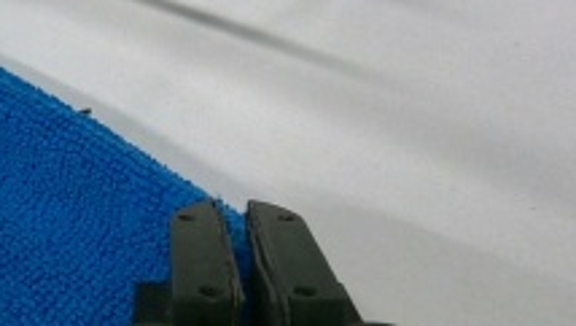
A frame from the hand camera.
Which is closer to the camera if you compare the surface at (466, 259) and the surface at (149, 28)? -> The surface at (466, 259)
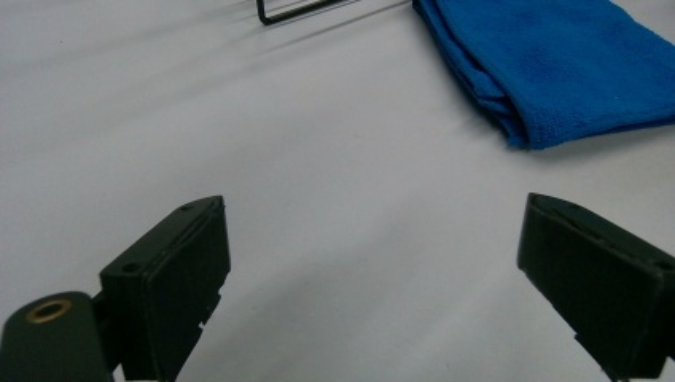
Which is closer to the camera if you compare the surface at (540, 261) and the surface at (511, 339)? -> The surface at (540, 261)
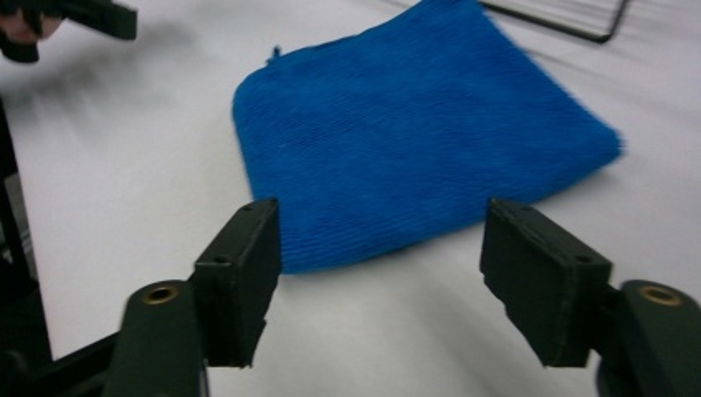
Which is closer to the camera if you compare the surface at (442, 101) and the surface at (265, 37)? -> The surface at (442, 101)
